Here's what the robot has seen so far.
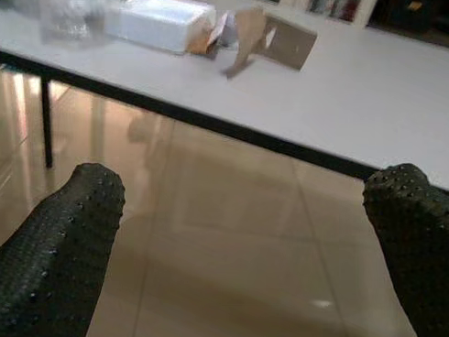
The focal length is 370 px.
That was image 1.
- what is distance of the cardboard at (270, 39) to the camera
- approximately 45.3 centimetres
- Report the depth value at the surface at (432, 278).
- approximately 7.5 centimetres
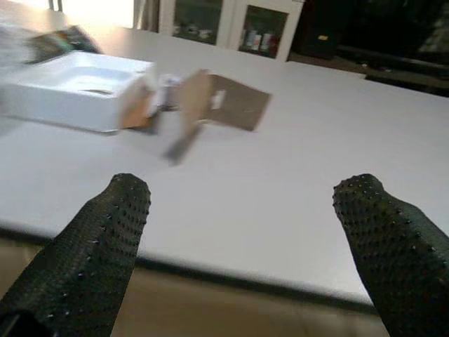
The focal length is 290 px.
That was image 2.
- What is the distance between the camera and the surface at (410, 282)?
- approximately 6.5 centimetres
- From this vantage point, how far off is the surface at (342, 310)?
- approximately 17.2 centimetres
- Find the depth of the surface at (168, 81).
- approximately 30.7 centimetres
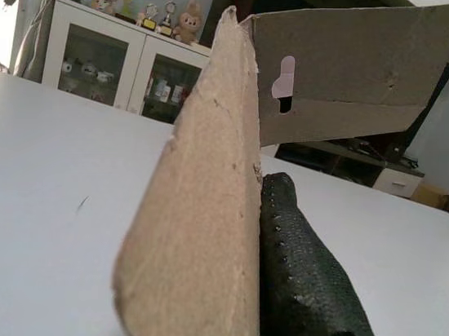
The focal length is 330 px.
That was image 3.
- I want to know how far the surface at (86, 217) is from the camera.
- approximately 30.6 centimetres
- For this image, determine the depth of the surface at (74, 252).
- approximately 25.7 centimetres
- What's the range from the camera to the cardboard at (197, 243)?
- approximately 5.8 centimetres
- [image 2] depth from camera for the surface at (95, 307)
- approximately 6.2 centimetres
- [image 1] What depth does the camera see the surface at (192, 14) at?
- approximately 51.7 centimetres
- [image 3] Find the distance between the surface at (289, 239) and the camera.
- approximately 6.7 centimetres
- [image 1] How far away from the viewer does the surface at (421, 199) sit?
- approximately 8.1 centimetres
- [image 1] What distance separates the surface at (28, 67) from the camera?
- approximately 33.8 centimetres
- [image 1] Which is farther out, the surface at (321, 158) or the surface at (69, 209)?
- the surface at (321, 158)
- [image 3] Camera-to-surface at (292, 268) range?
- approximately 6.3 centimetres
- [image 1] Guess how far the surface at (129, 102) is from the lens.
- approximately 32.8 centimetres
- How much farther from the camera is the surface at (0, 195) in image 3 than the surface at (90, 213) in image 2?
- 22.2 centimetres
